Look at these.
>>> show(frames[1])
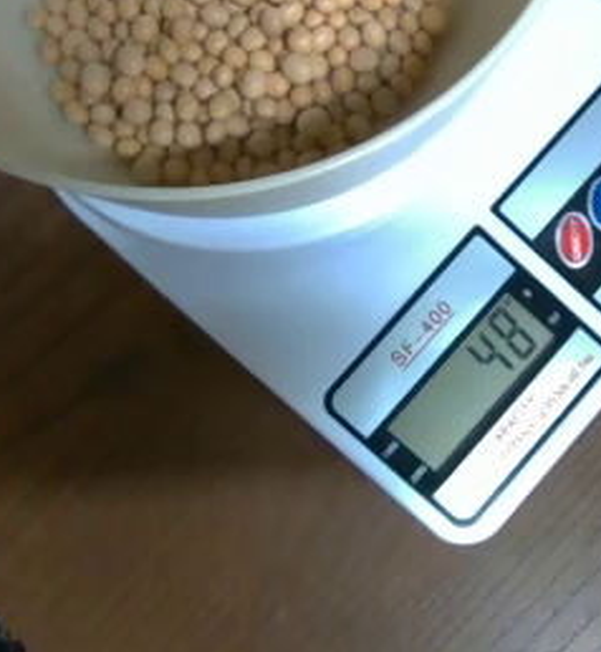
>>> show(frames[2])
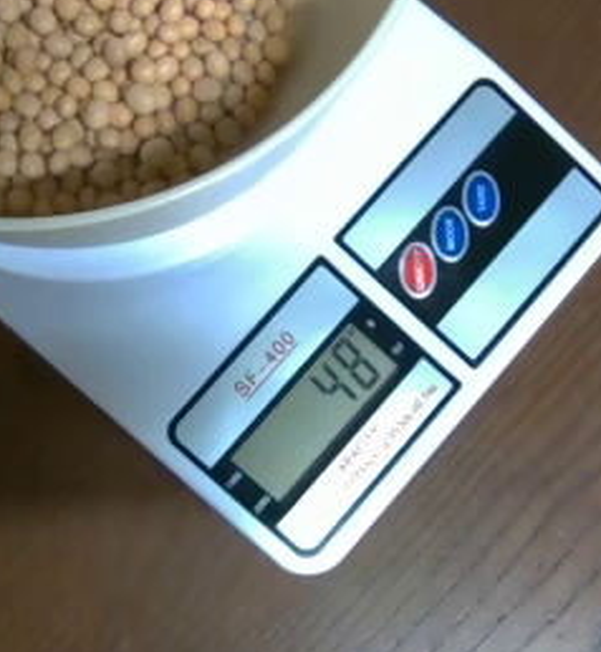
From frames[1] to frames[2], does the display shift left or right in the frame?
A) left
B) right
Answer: A
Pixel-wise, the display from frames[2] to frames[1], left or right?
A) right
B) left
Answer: A
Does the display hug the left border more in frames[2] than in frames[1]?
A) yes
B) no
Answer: A
